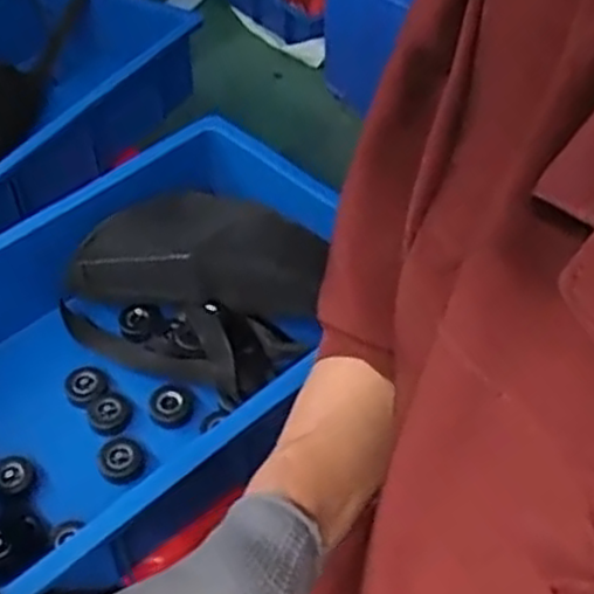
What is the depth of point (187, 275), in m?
0.722
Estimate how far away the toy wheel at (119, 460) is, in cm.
71.4
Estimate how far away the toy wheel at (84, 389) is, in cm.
77.2
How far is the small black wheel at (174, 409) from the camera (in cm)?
74.7
